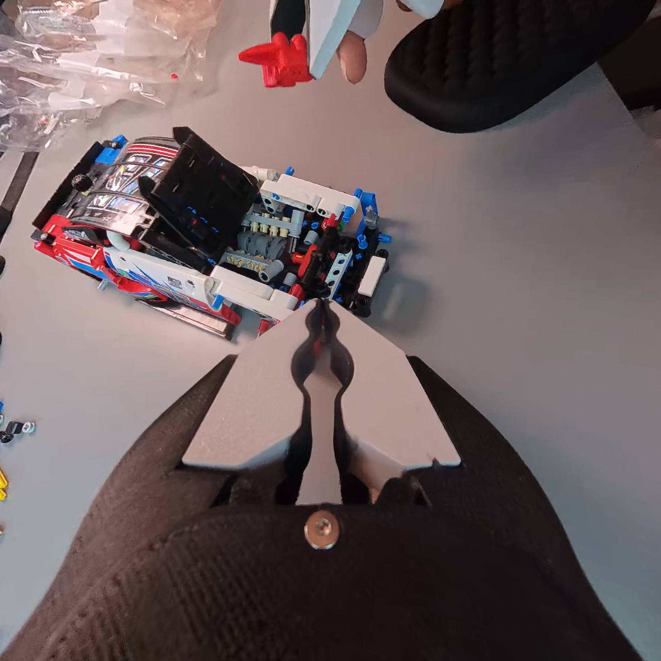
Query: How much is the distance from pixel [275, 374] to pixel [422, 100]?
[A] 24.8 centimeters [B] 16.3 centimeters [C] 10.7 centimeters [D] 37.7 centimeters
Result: [A]
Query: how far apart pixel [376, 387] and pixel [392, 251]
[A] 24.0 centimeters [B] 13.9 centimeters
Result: [B]
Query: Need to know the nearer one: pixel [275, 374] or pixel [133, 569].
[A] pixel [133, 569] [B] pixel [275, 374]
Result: [A]
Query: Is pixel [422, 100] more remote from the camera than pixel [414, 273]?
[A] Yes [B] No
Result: [A]
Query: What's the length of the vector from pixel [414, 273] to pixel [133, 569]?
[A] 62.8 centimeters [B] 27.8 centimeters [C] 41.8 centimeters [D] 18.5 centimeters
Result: [D]
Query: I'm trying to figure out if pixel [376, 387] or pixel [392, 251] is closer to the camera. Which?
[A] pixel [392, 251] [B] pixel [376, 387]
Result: [B]
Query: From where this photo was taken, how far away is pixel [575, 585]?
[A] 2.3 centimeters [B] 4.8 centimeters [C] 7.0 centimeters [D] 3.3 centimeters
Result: [B]
